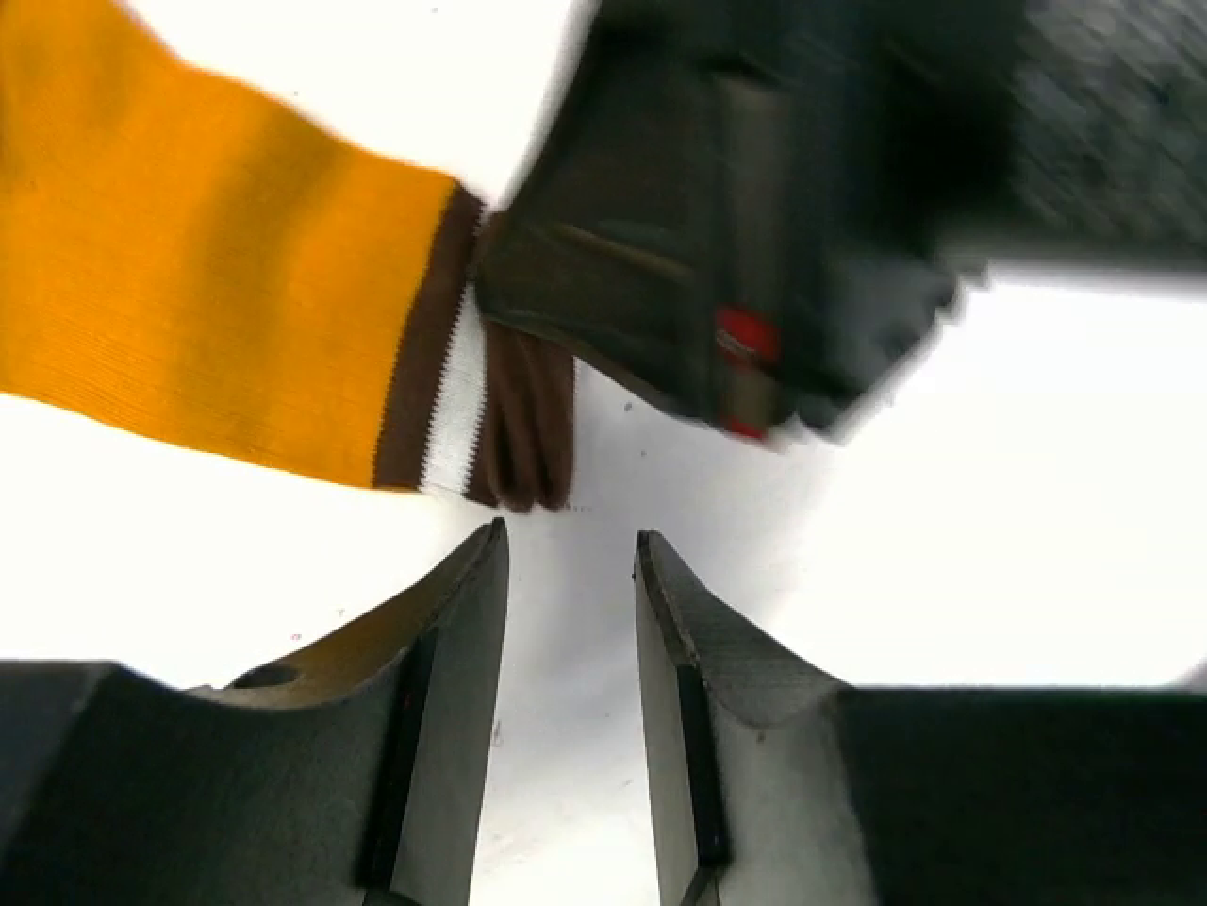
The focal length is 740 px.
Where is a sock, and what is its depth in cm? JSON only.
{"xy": [236, 284], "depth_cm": 16.7}
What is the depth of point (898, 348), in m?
0.109
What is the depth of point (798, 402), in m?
0.099
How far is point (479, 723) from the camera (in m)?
0.115
